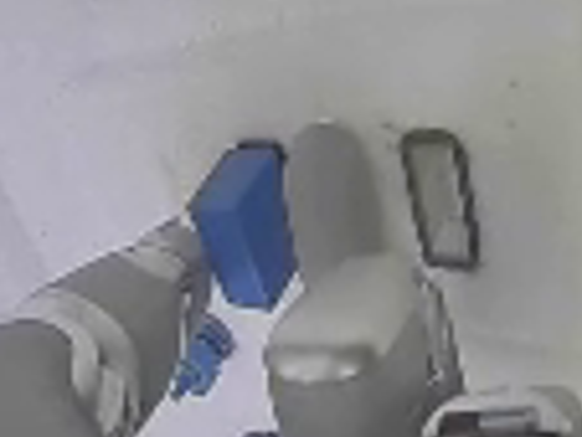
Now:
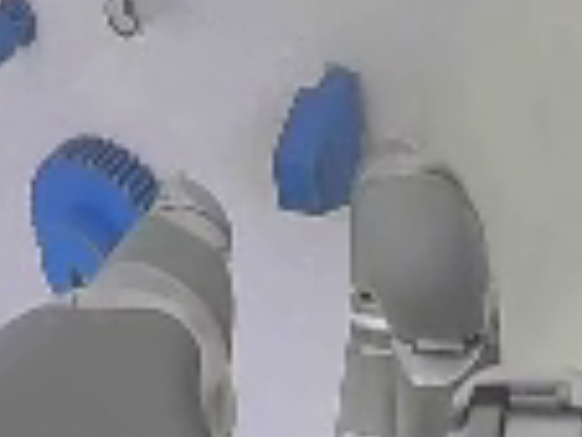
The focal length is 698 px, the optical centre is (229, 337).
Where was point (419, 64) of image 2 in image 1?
out of view
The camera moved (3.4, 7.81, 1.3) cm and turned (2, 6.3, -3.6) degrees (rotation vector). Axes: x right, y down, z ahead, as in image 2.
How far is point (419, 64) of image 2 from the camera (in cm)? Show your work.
Match in image 1: out of view, so can't triangulate
Depth ≈ 13.0 cm
